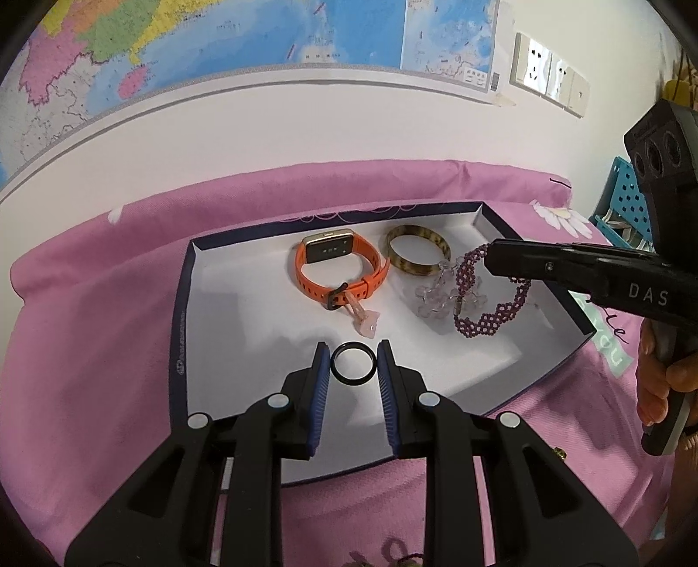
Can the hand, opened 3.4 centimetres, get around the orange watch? Nope
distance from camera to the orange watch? ~21.1 centimetres
